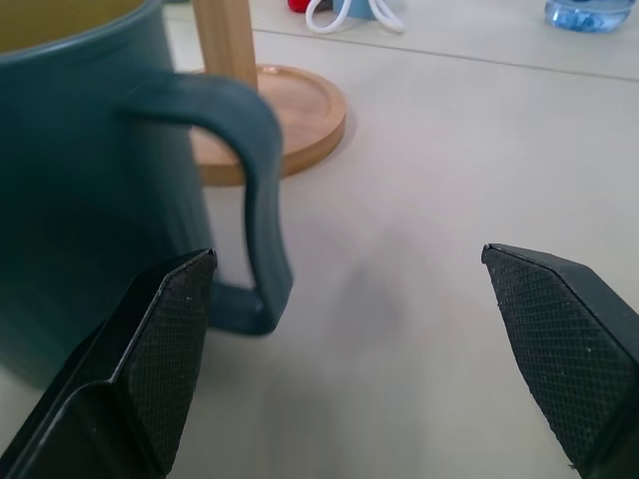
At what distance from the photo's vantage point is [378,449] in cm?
11.6

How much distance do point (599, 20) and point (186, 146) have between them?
1.496ft

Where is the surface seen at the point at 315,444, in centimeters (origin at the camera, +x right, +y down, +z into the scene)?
(0.0, 6.1, 11.6)

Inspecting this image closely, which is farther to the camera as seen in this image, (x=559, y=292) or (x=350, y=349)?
(x=350, y=349)

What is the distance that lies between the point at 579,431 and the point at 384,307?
0.089 m

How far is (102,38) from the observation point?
7.0 centimetres

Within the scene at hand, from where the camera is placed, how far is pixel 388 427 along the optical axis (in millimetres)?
121

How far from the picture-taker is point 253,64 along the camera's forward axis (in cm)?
22.6

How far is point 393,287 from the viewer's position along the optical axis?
6.27 inches

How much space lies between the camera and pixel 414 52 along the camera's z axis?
356 mm

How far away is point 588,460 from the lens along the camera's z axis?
6.3cm

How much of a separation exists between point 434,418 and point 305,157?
147 mm

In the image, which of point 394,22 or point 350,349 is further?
point 394,22

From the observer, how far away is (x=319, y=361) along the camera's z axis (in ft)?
0.442

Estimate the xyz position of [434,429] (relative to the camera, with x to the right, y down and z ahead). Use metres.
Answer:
(0.037, 0.058, 0.119)

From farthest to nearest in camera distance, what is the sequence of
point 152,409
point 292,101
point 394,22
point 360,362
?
point 394,22 → point 292,101 → point 360,362 → point 152,409

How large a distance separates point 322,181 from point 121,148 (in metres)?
0.144

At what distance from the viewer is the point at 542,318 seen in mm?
75

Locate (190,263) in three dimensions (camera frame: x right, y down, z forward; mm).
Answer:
(-27, 5, 85)

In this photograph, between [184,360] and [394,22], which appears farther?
[394,22]

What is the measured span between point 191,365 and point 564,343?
69mm

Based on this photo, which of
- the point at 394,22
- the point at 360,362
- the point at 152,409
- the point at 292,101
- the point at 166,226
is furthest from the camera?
the point at 394,22

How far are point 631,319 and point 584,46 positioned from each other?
1.373 ft
